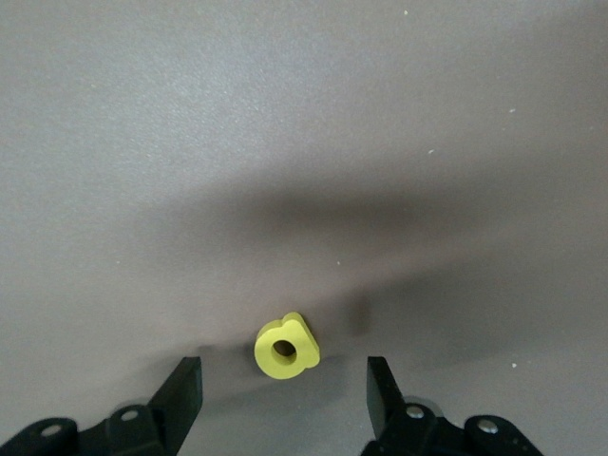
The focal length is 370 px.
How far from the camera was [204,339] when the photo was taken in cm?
16.0

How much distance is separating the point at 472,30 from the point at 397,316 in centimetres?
11.9

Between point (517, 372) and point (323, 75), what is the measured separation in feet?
0.523

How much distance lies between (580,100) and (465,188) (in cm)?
5.8

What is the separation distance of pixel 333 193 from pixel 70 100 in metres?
0.107

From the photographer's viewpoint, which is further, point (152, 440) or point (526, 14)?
point (526, 14)

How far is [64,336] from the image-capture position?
6.15 inches

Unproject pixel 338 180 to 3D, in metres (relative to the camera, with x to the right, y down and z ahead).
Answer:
(0.013, -0.021, 0.149)

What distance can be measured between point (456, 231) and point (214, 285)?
10.5cm

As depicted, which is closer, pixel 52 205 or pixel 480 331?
pixel 52 205

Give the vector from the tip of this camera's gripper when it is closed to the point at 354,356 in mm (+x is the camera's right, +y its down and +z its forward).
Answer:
(32, -6, 1)

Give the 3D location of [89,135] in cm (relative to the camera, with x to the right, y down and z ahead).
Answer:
(-8.4, -3.7, 14.1)

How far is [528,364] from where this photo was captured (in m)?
0.171

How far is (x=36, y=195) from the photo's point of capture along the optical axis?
144 mm

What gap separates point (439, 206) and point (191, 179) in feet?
0.335

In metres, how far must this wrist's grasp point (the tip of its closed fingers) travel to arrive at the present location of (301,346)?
0.019

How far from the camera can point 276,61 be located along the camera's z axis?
0.139m

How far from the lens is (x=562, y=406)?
0.578 feet

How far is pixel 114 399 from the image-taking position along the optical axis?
163mm

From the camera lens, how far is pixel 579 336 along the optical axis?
16.9cm

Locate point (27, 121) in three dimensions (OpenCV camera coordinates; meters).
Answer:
(-0.107, -0.042, 0.139)

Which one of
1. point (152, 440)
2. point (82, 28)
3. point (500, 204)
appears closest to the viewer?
point (152, 440)

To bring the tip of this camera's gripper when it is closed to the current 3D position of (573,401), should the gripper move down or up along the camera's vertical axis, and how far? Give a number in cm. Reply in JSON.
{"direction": "down", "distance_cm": 1.9}

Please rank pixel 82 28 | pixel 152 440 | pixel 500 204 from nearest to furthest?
pixel 152 440 → pixel 82 28 → pixel 500 204

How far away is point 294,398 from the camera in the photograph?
16.8cm

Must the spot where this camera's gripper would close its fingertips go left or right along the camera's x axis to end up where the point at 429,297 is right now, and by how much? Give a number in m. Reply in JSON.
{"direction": "right", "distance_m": 0.064}
